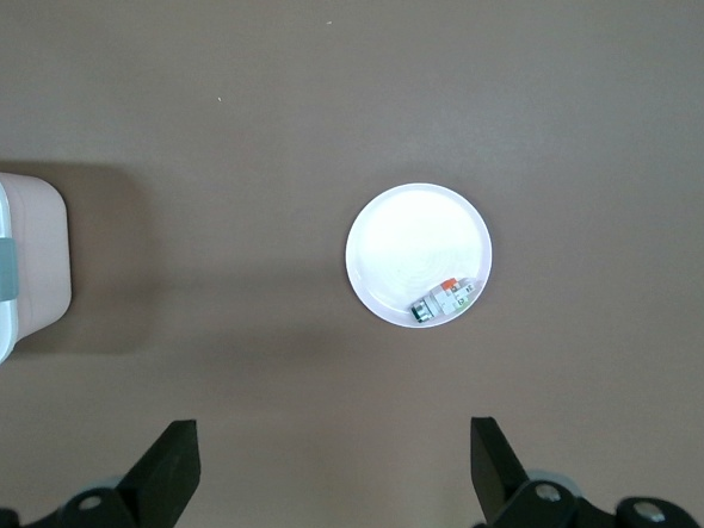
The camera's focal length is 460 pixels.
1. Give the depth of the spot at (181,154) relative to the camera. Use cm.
59.9
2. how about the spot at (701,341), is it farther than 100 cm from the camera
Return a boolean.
false
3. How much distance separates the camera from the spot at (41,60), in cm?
59.4
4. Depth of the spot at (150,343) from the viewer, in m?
0.638
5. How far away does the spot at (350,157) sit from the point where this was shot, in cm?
58.7
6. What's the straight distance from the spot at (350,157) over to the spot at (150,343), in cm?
37.0
